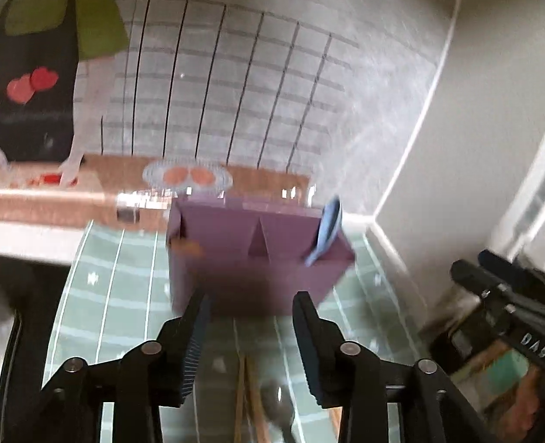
Along the camera's viewing axis, the surface at <329, 215> is 30 cm out.
Along the camera's viewing axis, the surface at <198, 44> is 23 cm out.
Along the camera's viewing axis, the surface at <312, 441> is 20 cm out.
Along the camera's viewing axis, the surface at <448, 292> is 29 cm out.
Along the camera's viewing axis, the surface at <390, 393> is 6 cm out.
